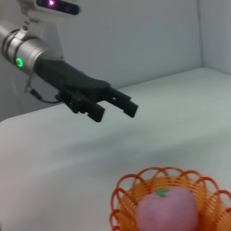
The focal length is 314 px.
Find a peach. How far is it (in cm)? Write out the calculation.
Location: (166, 209)
Edge pixels: (137, 208), (196, 208)
Size in the image = 196 - 137 = 59 px
Physical size ≈ 6.1 cm
Distance from the camera = focal length · physical size / size in the image = 314 · 6.1 / 59 = 32.5 cm
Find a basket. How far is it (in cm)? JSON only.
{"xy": [212, 200], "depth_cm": 35.6}
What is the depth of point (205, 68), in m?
0.938
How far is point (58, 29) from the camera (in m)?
0.804
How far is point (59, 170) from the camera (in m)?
0.520
